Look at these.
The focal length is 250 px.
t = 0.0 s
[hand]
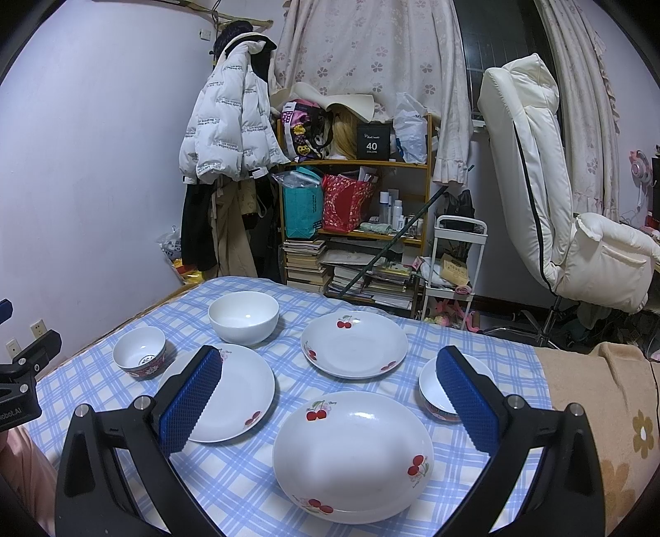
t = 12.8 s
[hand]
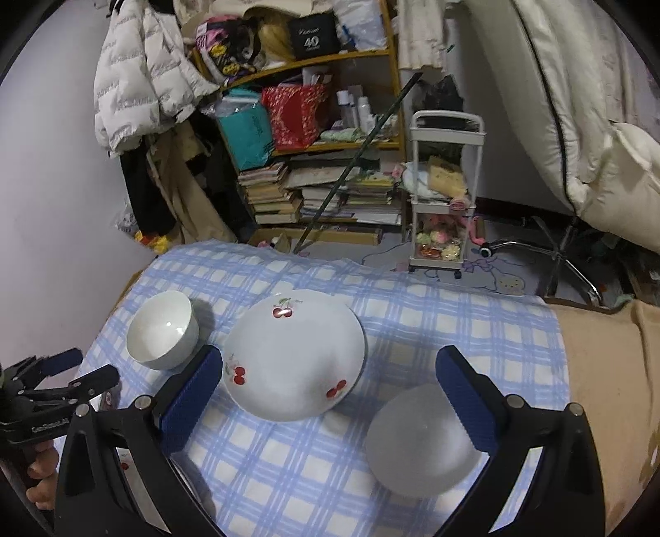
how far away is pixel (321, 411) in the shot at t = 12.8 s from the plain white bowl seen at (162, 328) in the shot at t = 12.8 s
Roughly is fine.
31 cm

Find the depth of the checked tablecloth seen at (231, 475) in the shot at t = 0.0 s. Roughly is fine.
22 cm

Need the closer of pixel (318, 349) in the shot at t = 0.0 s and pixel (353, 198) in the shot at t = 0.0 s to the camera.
pixel (318, 349) in the shot at t = 0.0 s

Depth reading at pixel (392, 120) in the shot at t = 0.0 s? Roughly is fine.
98 cm

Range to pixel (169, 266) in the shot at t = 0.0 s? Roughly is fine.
124 cm

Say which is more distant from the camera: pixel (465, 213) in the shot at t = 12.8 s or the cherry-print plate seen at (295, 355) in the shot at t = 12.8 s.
pixel (465, 213) in the shot at t = 12.8 s

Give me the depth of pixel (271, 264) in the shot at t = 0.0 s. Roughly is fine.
136 cm

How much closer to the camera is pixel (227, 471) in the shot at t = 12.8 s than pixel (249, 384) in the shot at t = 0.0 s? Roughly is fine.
14 cm

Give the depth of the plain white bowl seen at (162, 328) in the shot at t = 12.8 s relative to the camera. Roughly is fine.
36 cm

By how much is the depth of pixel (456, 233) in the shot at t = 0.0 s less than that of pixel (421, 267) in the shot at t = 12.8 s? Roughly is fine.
12 cm

